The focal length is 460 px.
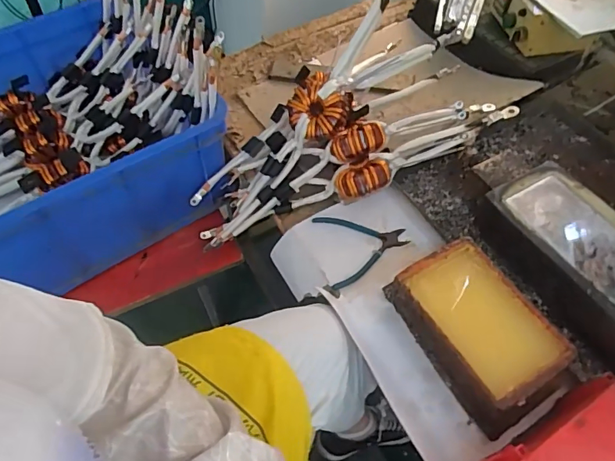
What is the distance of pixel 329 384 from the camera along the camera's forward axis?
579 mm

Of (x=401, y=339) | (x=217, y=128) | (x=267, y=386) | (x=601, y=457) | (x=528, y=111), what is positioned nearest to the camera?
(x=601, y=457)

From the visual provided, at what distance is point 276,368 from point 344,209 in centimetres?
30.4

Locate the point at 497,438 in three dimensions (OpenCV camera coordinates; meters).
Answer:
(0.227, 0.249, 0.557)

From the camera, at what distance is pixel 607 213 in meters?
0.66

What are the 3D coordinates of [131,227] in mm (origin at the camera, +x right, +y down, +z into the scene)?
(-280, -5, 742)

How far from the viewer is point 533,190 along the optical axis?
68.4 centimetres

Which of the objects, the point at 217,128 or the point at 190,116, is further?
the point at 190,116

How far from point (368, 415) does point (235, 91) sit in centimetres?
70.5

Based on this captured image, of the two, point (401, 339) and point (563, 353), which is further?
point (401, 339)

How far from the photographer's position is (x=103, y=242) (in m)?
0.72

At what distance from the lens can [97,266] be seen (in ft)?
2.43

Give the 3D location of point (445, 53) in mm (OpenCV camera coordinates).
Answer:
(293, -377, 988)

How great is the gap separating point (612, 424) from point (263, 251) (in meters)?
1.16

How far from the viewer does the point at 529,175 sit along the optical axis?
70.1 cm

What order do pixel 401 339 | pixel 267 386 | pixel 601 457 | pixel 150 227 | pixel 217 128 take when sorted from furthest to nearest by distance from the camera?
pixel 150 227, pixel 217 128, pixel 401 339, pixel 267 386, pixel 601 457

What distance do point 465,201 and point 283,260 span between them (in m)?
0.32

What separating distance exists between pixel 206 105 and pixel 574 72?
77.5 cm

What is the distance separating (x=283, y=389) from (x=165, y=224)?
1.232ft

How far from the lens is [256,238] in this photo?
1527mm

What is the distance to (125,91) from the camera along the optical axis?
30.95 inches

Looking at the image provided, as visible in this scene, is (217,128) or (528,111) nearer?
(217,128)

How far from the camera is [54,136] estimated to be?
0.78 m
